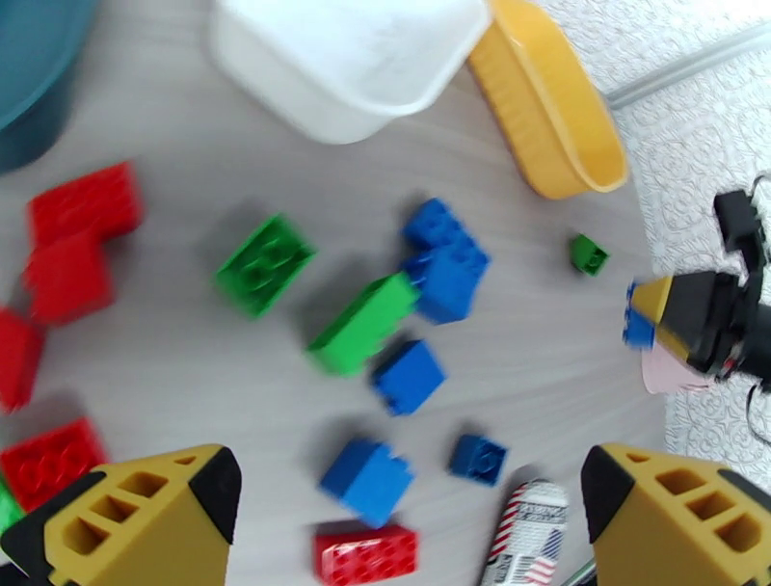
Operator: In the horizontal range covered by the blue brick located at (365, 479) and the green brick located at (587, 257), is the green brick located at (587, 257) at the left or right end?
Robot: right
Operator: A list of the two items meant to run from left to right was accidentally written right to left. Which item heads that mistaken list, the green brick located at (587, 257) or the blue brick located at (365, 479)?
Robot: the green brick
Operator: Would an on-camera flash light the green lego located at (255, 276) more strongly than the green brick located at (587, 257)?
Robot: yes
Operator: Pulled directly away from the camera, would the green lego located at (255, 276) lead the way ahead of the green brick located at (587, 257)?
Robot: no
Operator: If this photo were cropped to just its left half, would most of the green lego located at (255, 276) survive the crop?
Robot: yes
